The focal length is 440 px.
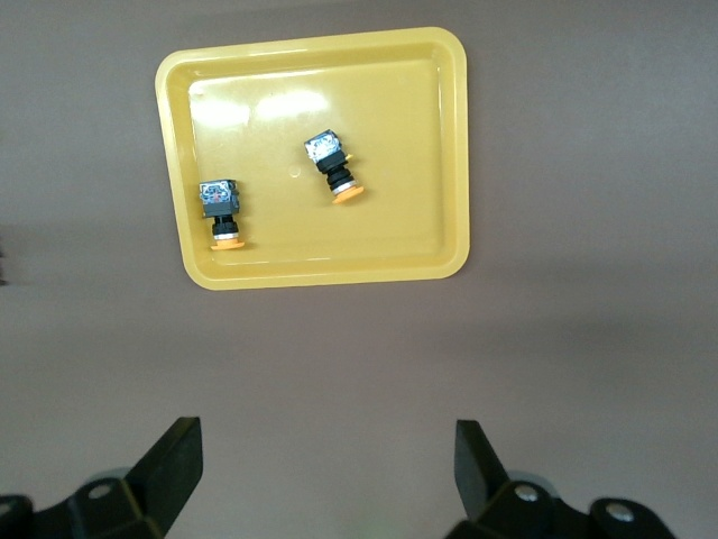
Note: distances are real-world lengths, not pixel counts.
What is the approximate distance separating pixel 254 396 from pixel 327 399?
0.097 meters

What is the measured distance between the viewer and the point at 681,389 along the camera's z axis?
0.530 metres

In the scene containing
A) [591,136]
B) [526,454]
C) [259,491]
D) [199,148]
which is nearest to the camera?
[591,136]

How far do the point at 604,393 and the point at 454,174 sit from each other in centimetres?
33.3

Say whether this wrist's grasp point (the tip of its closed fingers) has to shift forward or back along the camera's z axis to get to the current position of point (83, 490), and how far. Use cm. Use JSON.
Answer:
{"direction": "back", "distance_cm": 5.9}

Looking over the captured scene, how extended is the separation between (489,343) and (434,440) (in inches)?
5.97

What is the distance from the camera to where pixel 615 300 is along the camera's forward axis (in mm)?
512

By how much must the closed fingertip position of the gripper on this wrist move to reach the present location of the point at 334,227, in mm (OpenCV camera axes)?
(-21, -112, 354)

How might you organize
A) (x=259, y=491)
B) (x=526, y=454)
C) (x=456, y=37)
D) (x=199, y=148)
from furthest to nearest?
(x=259, y=491), (x=526, y=454), (x=199, y=148), (x=456, y=37)

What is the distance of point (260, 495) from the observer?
607mm

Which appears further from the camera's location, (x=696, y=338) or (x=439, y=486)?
(x=439, y=486)

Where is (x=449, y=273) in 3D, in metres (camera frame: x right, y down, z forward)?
(0.101, 0.003, 0.500)

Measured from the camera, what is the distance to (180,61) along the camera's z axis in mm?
460

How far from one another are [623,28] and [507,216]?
0.732ft

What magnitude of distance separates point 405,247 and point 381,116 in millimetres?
152

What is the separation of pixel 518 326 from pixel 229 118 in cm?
42.1

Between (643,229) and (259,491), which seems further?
(259,491)

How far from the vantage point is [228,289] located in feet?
1.690

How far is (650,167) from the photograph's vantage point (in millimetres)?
477

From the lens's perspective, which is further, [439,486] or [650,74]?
[439,486]

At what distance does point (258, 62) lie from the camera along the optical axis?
46.6 cm

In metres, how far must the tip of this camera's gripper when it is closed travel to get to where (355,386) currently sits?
0.406

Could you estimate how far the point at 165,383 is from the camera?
57.8cm

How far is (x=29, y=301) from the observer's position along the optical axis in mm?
565

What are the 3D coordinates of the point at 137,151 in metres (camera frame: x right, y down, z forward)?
(-0.267, -0.143, 0.513)

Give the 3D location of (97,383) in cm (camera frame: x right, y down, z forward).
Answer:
(-36.0, 15.2, 58.5)

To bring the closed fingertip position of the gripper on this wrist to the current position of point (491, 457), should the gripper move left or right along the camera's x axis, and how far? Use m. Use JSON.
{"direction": "right", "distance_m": 0.048}
